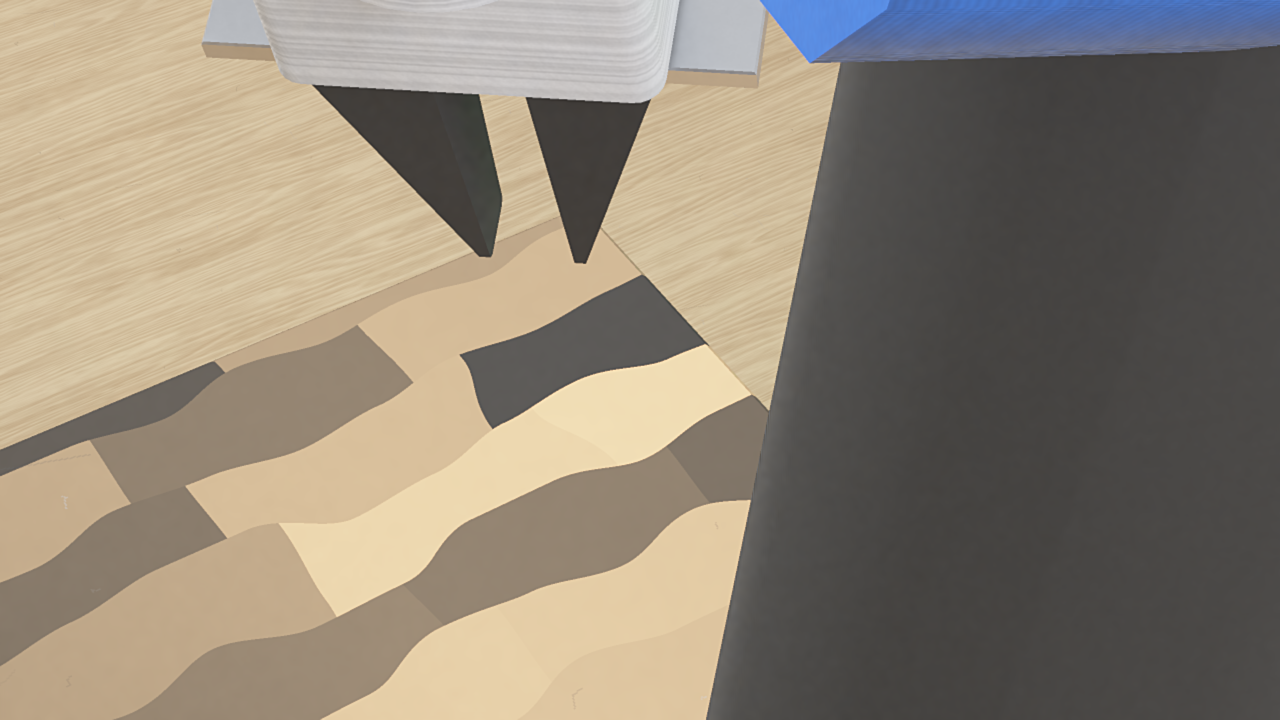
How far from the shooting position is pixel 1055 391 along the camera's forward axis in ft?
0.79

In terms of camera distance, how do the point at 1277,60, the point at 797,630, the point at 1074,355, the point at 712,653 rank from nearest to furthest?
the point at 1277,60 < the point at 1074,355 < the point at 797,630 < the point at 712,653

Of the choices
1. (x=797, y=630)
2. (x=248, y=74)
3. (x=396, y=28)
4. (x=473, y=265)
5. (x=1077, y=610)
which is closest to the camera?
(x=1077, y=610)

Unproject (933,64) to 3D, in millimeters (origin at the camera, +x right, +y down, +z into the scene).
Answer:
(24, -24, 233)

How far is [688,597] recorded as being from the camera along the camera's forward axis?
2.532ft

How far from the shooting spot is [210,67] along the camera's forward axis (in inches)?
79.87

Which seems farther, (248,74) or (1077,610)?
(248,74)

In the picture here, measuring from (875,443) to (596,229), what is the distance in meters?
0.43

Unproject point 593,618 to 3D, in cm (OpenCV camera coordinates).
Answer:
(-1.2, 6.8, 76.4)

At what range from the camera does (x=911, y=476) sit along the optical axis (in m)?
0.26

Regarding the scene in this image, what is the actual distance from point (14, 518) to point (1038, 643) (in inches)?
21.49

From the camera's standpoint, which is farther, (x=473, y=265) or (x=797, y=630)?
(x=473, y=265)

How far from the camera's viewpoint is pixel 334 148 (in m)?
1.99

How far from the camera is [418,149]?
0.66 metres

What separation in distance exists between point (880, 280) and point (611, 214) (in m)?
1.72

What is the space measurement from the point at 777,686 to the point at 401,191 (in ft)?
5.51

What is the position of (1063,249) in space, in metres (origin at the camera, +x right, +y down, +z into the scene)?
(0.034, -0.009, 0.230)

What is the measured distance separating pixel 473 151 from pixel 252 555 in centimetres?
14.6

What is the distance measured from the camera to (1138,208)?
0.728ft

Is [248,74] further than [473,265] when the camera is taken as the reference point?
Yes

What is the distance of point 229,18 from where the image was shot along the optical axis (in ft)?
2.11

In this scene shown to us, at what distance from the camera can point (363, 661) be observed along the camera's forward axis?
747 millimetres

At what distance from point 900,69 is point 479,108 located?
45.3cm
